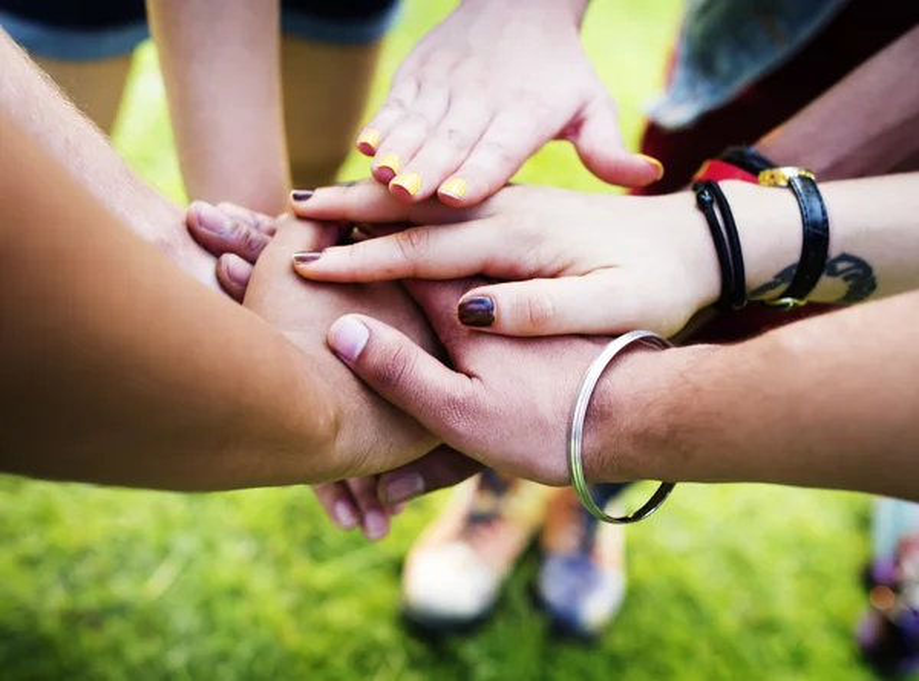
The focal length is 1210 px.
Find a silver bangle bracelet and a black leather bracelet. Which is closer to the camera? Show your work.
Silver bangle bracelet: at (582, 417), depth ≈ 43.7 cm
Black leather bracelet: at (809, 236), depth ≈ 48.3 cm
Compare the depths: 43.7 < 48.3
Answer: silver bangle bracelet
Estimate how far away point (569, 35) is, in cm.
52.9
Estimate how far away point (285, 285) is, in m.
0.477
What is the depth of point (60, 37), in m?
0.607
